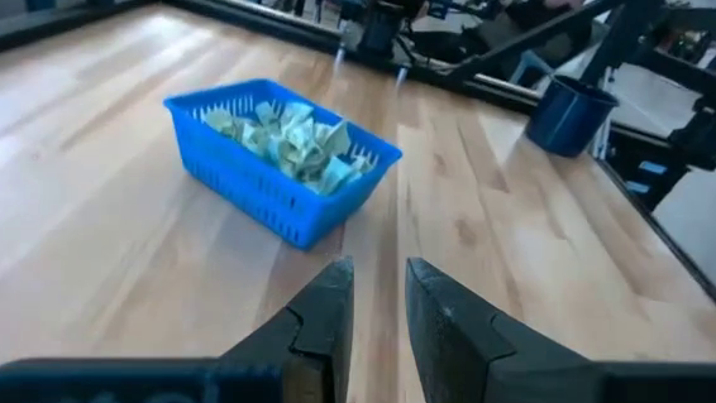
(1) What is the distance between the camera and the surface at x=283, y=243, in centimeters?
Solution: Somewhere near 29.2 cm.
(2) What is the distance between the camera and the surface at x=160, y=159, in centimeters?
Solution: Somewhere near 32.9 cm.
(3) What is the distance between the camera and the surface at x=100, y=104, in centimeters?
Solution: Somewhere near 37.1 cm.
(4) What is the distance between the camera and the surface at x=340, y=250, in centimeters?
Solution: Somewhere near 30.3 cm.
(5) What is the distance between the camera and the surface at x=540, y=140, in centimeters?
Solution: Somewhere near 61.2 cm.
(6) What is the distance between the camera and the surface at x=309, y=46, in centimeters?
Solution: Somewhere near 68.4 cm.
